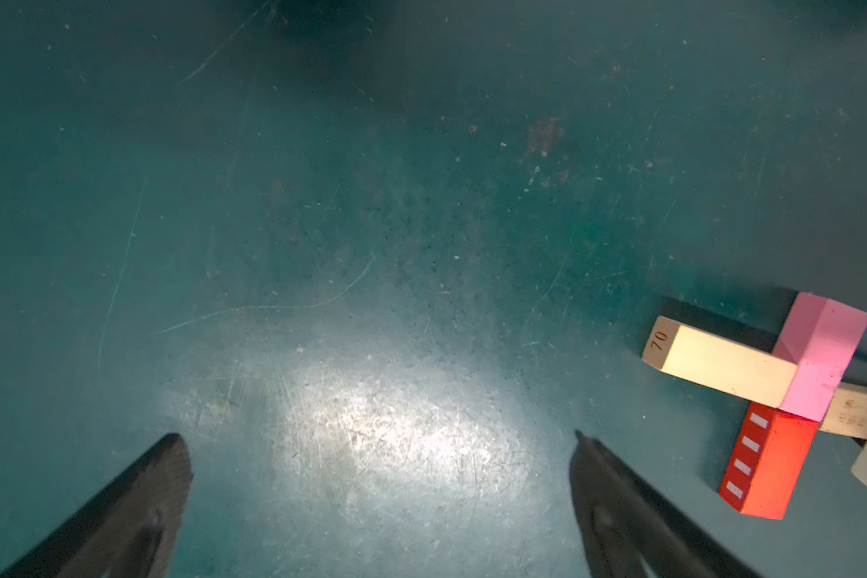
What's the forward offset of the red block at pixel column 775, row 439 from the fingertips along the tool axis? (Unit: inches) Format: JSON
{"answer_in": 3.1}
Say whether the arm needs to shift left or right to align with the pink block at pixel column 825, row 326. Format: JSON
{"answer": "right"}
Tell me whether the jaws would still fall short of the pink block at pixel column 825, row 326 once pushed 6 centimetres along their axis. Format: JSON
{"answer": true}
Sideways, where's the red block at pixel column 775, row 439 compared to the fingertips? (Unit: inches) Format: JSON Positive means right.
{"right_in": 8.2}
